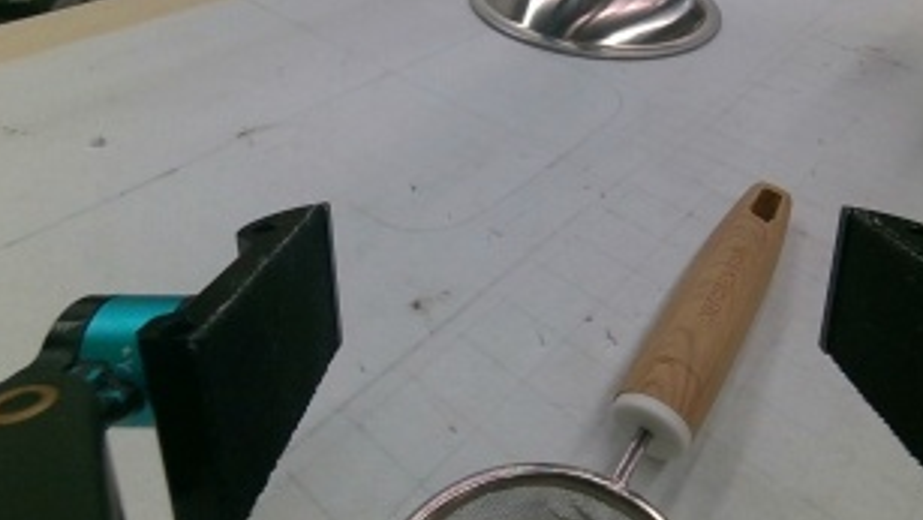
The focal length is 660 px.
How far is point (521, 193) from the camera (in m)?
0.246
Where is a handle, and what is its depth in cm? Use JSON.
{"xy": [674, 383], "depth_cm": 16.0}
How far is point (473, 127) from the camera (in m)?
0.279
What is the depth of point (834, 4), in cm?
41.7
